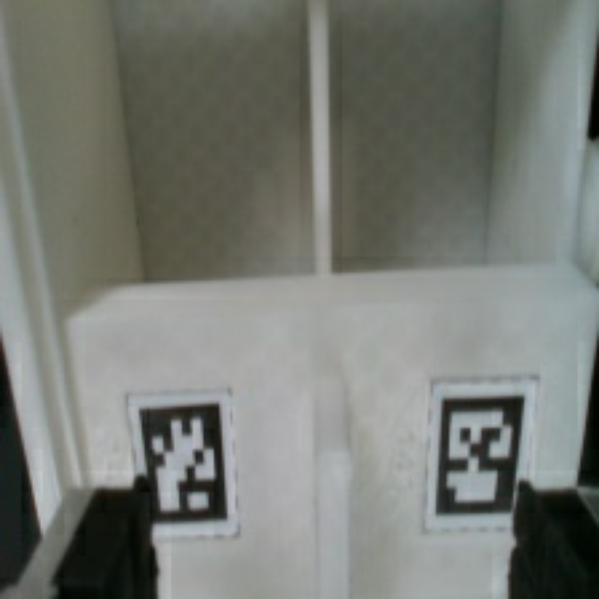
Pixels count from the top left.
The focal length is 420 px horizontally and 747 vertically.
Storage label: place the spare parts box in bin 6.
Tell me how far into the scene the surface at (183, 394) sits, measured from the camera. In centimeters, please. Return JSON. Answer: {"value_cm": 9.9}
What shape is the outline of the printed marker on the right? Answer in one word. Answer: Rectangular
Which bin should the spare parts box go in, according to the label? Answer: Bin 6
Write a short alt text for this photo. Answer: A wrist camera view of a white shelf-like unit with black-and-white printed markers on its front.
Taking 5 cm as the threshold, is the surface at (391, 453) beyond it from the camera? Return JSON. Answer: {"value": true}
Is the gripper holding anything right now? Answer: No, nothing can be seen between its dark fingers.
